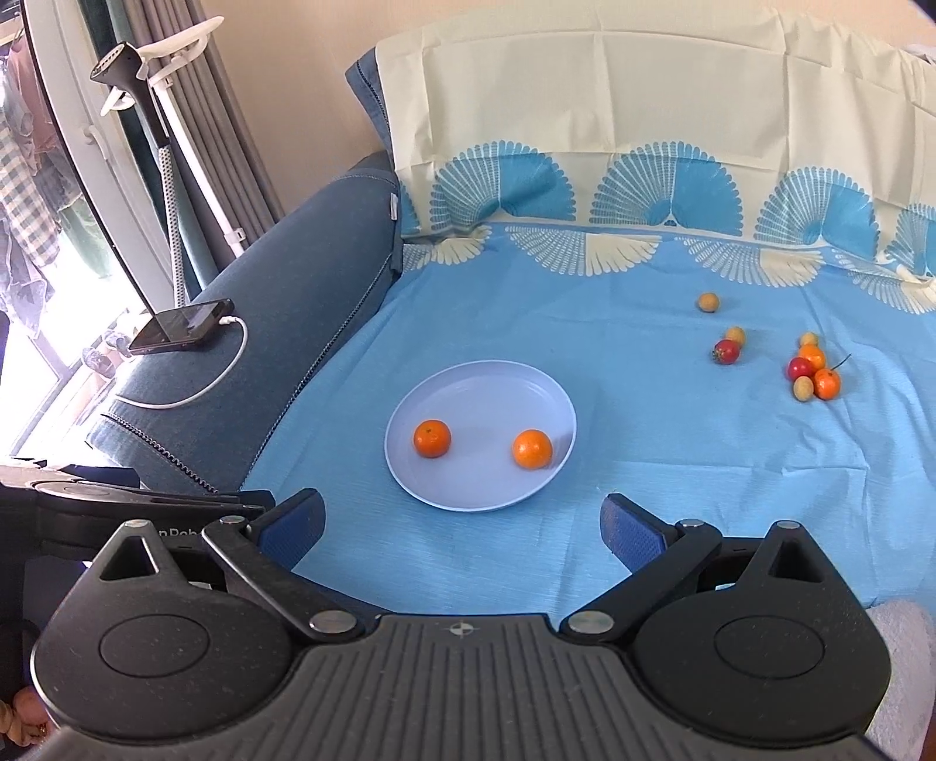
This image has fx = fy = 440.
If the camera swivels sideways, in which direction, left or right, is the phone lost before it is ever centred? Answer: Right
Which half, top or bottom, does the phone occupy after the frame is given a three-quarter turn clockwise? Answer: Bottom
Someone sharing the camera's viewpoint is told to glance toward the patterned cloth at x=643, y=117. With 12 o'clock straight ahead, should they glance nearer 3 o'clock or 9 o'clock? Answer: 3 o'clock
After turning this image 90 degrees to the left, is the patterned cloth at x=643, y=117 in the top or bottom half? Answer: Top
